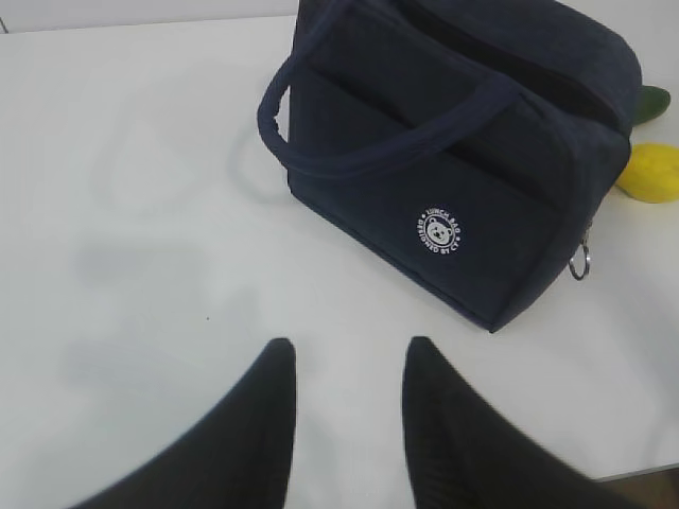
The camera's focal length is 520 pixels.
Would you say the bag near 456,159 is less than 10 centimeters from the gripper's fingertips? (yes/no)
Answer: No.
